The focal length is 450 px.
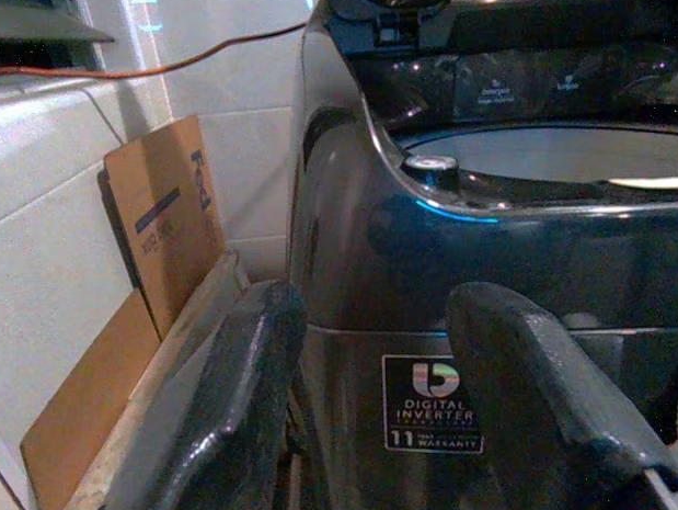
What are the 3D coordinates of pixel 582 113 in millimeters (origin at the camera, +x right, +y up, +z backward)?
(350, 203, -627)

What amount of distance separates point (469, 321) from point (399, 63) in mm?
533

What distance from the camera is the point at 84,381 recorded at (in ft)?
1.692

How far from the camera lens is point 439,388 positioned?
21.6 cm

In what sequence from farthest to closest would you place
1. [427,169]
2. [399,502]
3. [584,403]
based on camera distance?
[399,502] > [427,169] > [584,403]

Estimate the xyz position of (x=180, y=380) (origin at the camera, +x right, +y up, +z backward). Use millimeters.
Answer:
(-24, -19, -67)

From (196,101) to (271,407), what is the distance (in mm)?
988

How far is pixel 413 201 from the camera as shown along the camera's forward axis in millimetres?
189

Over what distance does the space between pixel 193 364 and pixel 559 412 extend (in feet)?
0.177

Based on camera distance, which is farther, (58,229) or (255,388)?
(58,229)

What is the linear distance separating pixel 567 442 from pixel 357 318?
0.494 feet

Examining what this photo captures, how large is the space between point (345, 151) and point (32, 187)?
1.412 ft

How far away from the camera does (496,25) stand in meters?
0.550

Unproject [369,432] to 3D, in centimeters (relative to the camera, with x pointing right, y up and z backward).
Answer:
(1.7, -9.7, -24.0)

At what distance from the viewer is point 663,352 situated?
200 mm

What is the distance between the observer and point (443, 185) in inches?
8.80

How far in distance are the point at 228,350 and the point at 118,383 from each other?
59.8cm

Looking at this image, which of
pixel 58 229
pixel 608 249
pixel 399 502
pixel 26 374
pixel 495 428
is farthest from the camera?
pixel 58 229

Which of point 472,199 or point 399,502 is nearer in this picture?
point 472,199

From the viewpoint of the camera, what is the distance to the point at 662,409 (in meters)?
0.212

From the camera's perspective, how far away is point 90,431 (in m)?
0.512

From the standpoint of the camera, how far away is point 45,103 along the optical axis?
0.532m

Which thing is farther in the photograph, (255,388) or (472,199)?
(472,199)
